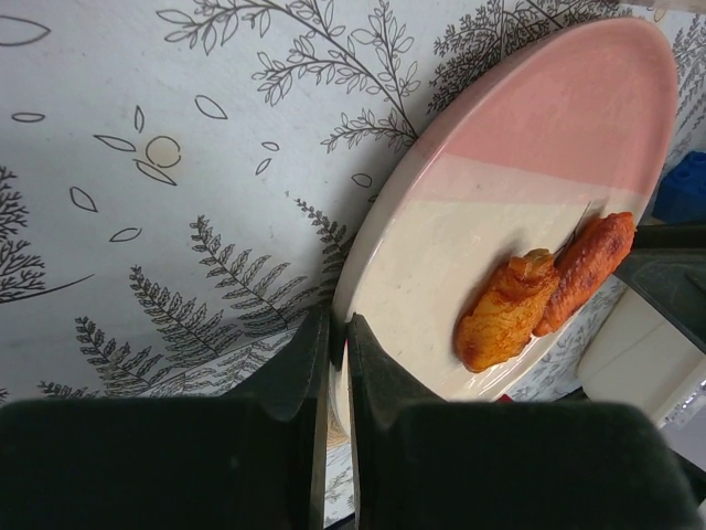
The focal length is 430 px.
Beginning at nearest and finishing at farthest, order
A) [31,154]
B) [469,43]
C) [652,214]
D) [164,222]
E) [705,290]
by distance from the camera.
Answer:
[31,154], [164,222], [469,43], [705,290], [652,214]

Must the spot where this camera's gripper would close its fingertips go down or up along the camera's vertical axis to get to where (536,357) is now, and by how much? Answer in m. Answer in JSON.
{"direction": "down", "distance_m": 0.038}

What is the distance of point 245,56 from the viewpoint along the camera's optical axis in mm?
93

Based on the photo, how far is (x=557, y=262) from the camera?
0.742 feet

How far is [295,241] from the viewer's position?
0.13 metres

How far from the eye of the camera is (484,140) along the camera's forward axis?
5.62 inches

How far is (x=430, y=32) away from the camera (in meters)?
0.12

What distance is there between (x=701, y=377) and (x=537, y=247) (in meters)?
0.23

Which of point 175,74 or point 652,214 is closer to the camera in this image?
point 175,74

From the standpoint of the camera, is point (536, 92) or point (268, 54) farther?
point (536, 92)

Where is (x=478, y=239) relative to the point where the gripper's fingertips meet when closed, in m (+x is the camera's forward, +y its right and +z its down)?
(0.025, 0.055, -0.030)

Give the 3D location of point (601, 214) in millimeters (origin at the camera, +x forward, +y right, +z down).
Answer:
(230, 138, -29)

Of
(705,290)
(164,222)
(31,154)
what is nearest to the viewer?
(31,154)

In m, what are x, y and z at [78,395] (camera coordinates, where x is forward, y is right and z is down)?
(0.116, -0.072, 0.034)

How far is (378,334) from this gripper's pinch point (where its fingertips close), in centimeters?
2.2

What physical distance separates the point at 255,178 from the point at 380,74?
0.04 meters

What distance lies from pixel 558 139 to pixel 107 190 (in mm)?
158

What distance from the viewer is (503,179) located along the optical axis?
6.37 inches

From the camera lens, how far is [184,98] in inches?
3.57

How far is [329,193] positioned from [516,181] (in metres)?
0.08

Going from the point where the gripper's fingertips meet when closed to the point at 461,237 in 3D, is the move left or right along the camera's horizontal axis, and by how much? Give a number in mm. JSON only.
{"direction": "right", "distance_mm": 46}

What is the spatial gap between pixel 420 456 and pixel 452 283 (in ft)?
0.49

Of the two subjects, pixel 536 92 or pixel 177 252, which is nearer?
pixel 177 252

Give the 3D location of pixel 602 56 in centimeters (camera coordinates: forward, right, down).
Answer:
(15.3, 9.3, -7.6)

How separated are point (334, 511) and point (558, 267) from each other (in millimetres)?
200

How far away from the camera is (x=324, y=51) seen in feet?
0.34

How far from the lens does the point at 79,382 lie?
114mm
